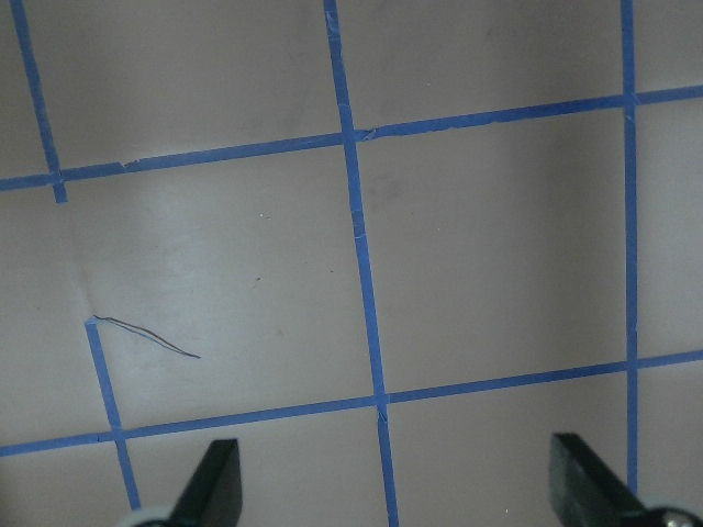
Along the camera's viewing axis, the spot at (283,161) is 42.8 centimetres out.
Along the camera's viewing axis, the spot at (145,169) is 42.5 centimetres out.
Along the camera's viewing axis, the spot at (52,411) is 46.5 centimetres out.
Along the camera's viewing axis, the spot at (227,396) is 46.9 centimetres out.
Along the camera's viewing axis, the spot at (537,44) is 41.7 centimetres out.
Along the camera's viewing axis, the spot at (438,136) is 42.9 centimetres out.
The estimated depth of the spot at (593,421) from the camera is 48.9 centimetres.
